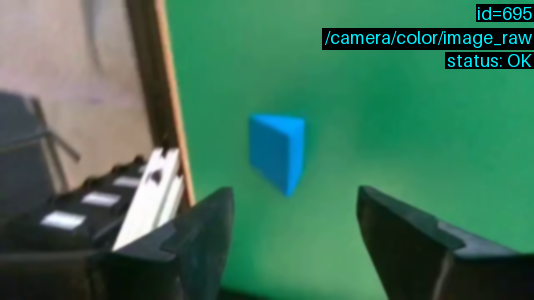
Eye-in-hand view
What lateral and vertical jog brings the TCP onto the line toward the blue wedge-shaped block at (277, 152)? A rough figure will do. left 1 cm / up 1 cm
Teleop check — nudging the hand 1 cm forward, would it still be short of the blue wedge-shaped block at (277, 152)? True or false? true
